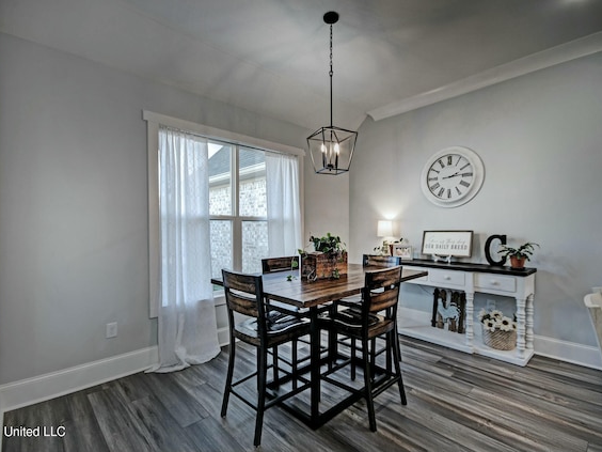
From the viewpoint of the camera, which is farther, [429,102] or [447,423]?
[429,102]

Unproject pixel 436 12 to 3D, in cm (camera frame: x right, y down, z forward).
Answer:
(108, -170, 242)

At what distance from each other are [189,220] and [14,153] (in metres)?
1.35

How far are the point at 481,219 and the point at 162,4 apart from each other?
144 inches

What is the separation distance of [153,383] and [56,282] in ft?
3.69

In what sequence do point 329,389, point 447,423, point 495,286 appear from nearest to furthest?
point 447,423
point 329,389
point 495,286

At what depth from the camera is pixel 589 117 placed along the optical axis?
9.12 feet

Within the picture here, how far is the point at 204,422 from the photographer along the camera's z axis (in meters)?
2.12

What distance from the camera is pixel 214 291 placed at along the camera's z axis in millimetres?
3466

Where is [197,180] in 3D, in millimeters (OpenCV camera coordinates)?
(-1056, -474, 3248)

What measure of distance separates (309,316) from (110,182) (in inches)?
82.3

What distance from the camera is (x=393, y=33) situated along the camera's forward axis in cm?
270

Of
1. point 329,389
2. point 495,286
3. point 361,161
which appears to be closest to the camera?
point 329,389

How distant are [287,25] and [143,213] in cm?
210

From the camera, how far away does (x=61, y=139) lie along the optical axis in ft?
8.40

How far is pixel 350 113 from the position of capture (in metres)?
4.47

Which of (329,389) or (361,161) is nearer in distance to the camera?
(329,389)

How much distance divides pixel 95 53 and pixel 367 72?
257cm

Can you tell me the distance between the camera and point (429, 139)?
3896 millimetres

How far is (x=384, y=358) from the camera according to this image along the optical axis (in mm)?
3088

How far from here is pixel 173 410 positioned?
7.43 ft

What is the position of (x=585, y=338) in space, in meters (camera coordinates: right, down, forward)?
(2.68, 1.05, 2.79)
